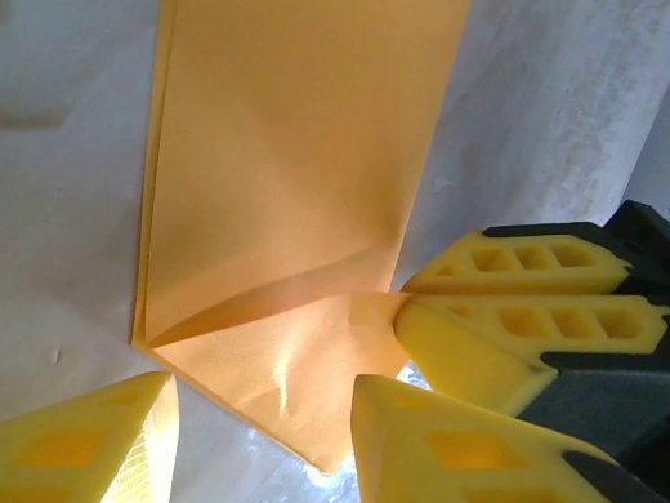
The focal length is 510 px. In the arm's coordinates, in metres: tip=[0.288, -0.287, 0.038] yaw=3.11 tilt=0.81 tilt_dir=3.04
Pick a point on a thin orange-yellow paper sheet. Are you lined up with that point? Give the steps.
Thin orange-yellow paper sheet: pixel (313, 14)
Where the gripper would land if lowered straight down: (186, 338)
Error right in the picture ≈ 0.036 m
Error up in the picture ≈ 0.061 m
Picture right, in the arm's axes = (cos(yaw), sin(yaw)) = (cos(3.11), sin(3.11)) = (-1.000, 0.032)
Picture up, in the arm's axes = (-sin(yaw), cos(yaw)) = (-0.032, -1.000)
Move = error right × picture right + error up × picture up = 0.036 × (-1.000, 0.032) + 0.061 × (-0.032, -1.000) = (-0.038, -0.060) m
New position = tip + move = (0.288, -0.287) + (-0.038, -0.060) = (0.250, -0.347) m
Length of the move = √((-0.038)² + (-0.060)²) = 0.071 m
Lined up (within 0.02 m)? 0.071 ≥ 0.02, so no
